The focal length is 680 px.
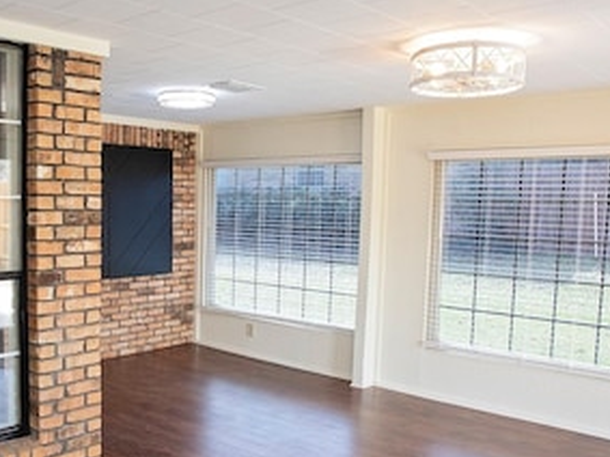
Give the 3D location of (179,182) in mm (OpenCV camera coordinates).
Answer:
(-1403, -508, 7416)

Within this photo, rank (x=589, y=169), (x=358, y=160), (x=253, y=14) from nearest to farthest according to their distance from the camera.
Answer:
1. (x=253, y=14)
2. (x=589, y=169)
3. (x=358, y=160)

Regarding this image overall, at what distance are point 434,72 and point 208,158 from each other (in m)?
4.31

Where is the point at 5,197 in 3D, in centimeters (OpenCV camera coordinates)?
(-151, -16, 322)

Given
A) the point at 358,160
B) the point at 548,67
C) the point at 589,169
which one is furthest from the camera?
the point at 358,160

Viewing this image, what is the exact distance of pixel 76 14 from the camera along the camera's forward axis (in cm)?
296

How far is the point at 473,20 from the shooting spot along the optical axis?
3223mm

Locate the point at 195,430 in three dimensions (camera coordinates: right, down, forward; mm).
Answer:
(-792, 1440, 4713)

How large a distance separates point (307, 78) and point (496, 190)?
1928 mm

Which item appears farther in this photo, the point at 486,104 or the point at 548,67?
the point at 486,104

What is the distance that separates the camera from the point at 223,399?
550cm

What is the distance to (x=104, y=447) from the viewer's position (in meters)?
4.23

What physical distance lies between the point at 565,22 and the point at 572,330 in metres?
2.77

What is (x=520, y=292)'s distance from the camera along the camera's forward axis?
558 cm

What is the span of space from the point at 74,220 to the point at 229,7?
1.35m

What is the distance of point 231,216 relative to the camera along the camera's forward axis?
7462 millimetres

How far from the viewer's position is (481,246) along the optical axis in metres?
5.74

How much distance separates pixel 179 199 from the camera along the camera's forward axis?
24.4ft

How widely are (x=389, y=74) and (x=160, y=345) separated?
164 inches

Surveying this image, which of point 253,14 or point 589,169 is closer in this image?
point 253,14

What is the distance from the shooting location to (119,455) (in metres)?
4.10

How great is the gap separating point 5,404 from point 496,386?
3.84 metres

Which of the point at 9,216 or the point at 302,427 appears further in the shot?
the point at 302,427
